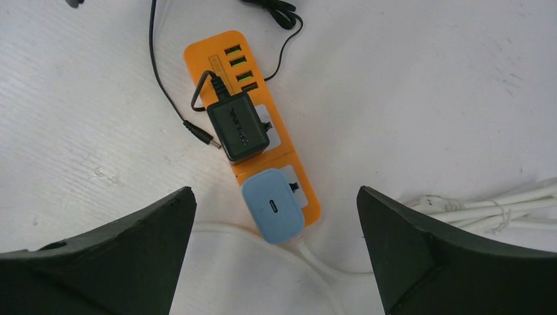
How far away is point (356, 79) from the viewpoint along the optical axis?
260mm

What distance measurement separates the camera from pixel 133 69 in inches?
9.01

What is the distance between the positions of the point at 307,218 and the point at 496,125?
222 mm

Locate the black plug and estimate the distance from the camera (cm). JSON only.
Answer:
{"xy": [238, 126], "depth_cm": 15.9}

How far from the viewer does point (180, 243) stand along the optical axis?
0.128 meters

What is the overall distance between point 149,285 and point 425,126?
10.24 inches

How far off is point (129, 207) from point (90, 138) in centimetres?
6.2

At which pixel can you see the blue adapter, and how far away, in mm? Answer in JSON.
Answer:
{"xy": [272, 204], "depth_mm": 164}

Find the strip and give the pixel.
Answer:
(203,66)

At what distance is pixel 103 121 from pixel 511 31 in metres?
0.401

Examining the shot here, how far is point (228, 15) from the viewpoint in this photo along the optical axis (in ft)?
0.808

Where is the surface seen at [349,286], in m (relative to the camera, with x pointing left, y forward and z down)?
(-0.059, 0.239, 0.107)

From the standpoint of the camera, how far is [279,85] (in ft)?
0.811

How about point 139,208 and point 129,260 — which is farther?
point 139,208

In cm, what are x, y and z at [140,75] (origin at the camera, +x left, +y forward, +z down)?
(11.3, 22.9, -6.9)

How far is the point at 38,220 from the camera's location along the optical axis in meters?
0.207

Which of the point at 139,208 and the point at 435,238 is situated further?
the point at 139,208

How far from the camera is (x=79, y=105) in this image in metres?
0.219

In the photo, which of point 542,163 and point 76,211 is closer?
point 76,211

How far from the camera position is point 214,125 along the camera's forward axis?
156 mm
